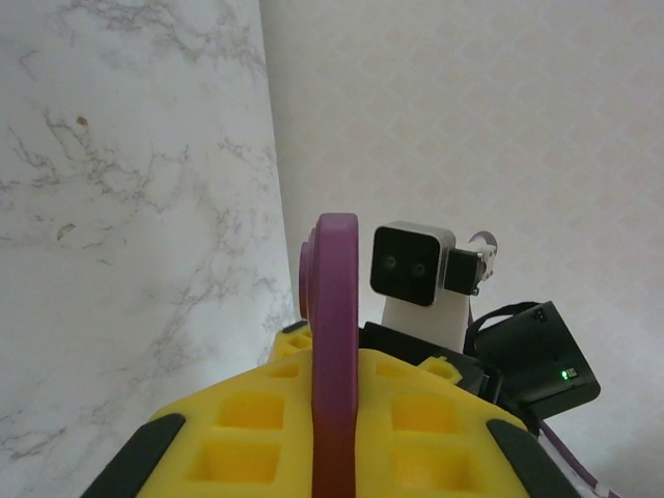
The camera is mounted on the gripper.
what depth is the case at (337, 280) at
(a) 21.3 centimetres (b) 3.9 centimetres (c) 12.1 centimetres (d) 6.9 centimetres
d
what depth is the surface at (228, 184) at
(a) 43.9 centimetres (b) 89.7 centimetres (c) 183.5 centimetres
a
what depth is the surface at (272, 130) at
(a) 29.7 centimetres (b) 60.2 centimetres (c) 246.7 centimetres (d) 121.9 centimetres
b
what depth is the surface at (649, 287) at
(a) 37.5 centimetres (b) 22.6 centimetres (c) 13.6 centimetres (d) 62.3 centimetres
d
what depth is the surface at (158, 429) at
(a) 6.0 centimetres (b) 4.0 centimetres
a
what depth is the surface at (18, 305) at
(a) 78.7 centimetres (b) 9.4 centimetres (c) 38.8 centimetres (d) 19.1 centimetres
d
